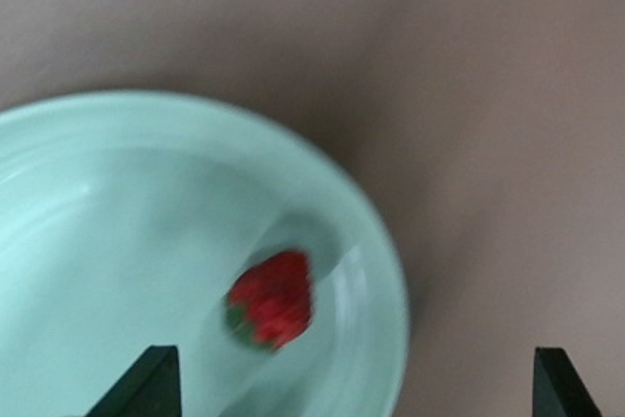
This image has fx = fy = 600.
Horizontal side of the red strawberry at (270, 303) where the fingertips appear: right
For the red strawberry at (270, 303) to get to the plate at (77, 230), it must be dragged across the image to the left.
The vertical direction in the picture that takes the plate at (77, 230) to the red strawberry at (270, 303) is down.
